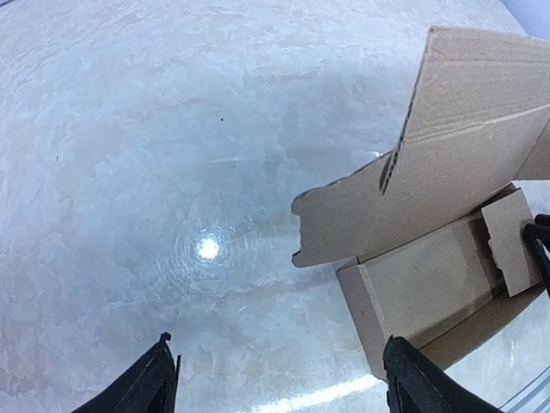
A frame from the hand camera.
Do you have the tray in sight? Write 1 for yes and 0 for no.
1
